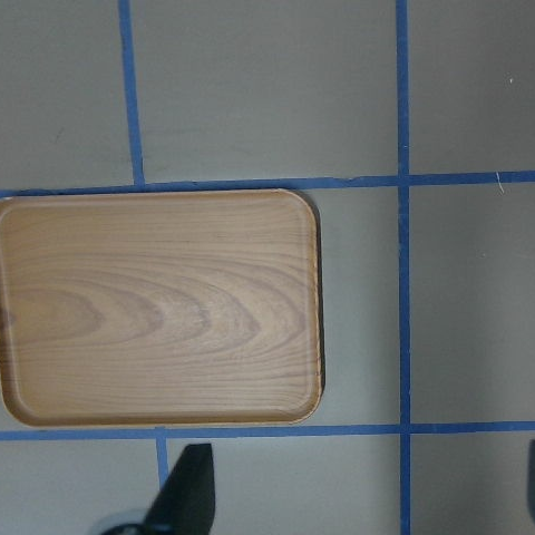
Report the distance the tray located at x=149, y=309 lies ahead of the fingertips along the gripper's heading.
332 millimeters
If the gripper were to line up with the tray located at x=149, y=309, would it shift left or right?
Left
